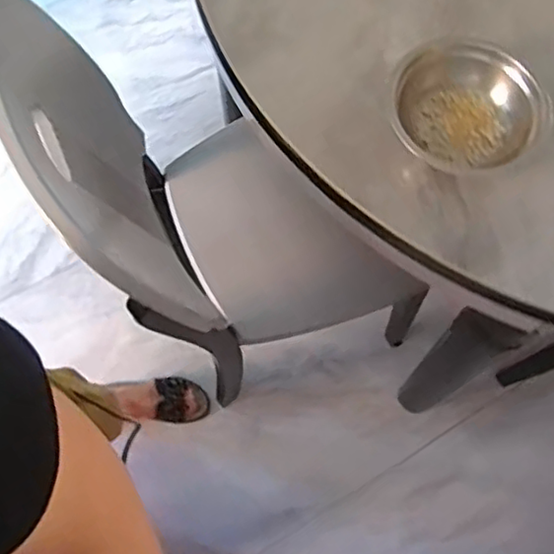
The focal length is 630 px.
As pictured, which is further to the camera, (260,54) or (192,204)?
(192,204)

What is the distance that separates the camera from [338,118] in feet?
2.423

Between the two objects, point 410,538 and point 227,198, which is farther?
point 410,538

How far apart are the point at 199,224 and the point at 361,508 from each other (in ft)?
2.195

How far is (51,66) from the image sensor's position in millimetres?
799

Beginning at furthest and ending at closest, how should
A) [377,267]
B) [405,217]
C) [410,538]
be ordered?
[410,538], [377,267], [405,217]

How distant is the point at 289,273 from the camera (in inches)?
40.80

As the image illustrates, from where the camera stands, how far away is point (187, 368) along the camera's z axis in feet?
4.543

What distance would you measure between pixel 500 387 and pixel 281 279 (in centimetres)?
58.9

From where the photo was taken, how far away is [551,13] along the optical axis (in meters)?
0.793

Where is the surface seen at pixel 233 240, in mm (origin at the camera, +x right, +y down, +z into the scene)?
(-72, -63, 1065)

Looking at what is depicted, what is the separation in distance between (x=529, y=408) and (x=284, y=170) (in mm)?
730

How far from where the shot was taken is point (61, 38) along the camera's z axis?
784mm

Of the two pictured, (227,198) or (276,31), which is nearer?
(276,31)

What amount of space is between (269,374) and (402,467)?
33.7 centimetres

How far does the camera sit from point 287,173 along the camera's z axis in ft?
3.443

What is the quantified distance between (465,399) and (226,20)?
927 mm

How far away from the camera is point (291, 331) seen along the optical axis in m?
1.008

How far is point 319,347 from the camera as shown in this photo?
4.491 ft

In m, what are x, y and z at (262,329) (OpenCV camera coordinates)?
(-0.021, 0.084, 1.025)

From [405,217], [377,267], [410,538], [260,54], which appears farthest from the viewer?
[410,538]

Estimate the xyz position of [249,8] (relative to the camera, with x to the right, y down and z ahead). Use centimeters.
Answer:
(-3.3, -33.6, 77.8)

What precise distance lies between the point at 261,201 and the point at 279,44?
33.0cm
